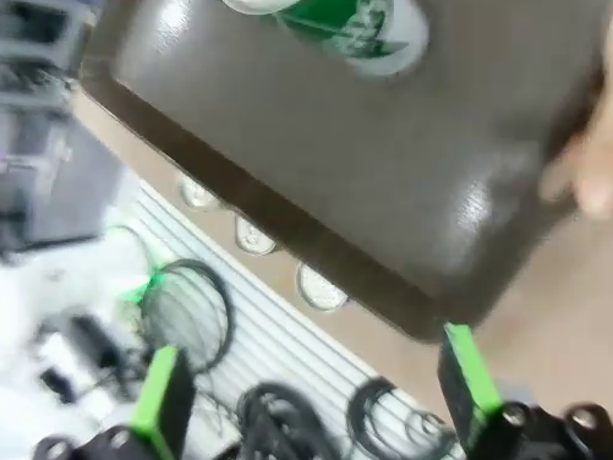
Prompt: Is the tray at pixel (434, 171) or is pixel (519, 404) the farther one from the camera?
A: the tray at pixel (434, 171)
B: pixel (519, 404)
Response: A

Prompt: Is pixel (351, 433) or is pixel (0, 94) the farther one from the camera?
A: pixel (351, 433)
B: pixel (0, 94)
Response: B

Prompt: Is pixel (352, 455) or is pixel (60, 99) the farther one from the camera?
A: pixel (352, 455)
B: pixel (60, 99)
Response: B

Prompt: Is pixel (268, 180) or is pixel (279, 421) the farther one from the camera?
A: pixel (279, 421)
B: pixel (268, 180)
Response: A

